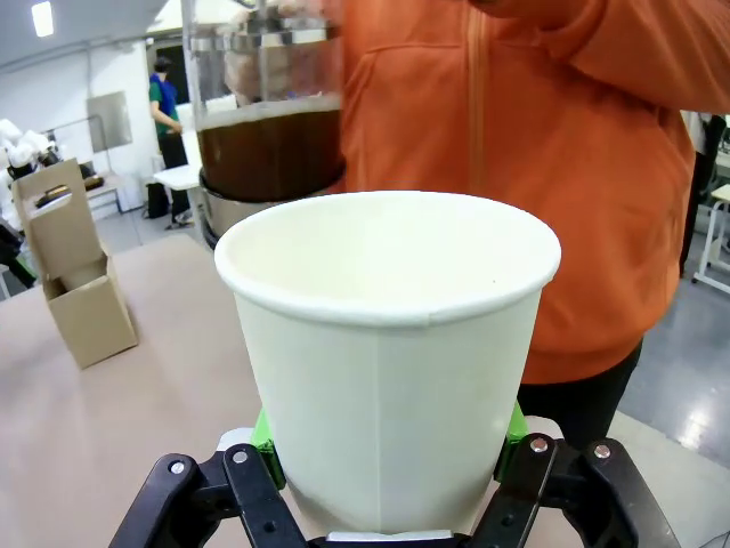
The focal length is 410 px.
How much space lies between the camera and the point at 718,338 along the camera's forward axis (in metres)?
1.620

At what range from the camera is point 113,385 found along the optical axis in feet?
1.202

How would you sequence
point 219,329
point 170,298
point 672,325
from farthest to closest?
point 672,325, point 170,298, point 219,329

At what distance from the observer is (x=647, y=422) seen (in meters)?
1.302

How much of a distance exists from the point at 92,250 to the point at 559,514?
548mm

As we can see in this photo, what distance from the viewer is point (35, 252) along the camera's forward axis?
37.8 cm

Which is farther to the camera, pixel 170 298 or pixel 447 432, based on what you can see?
pixel 170 298

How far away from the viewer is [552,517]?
208 mm

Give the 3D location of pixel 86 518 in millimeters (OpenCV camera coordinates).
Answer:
(-204, 171, 219)

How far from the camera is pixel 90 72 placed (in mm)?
4365

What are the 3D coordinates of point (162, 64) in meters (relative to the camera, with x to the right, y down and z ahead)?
(-2.067, -2.244, 3.470)

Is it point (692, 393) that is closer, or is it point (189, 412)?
point (189, 412)

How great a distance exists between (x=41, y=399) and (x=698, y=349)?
239.3 cm

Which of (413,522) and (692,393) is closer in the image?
(413,522)

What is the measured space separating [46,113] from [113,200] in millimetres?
1690

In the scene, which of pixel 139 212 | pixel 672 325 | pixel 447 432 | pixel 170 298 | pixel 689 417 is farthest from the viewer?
pixel 139 212

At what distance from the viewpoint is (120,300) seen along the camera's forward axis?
411 millimetres

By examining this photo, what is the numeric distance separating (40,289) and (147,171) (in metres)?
5.738

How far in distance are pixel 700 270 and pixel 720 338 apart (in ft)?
2.260

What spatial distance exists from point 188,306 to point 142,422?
0.217 metres

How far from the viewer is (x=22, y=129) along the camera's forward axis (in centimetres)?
396.1

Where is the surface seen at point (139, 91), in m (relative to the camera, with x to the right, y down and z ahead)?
(-3.286, -2.808, 4.977)

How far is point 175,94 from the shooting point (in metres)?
3.636
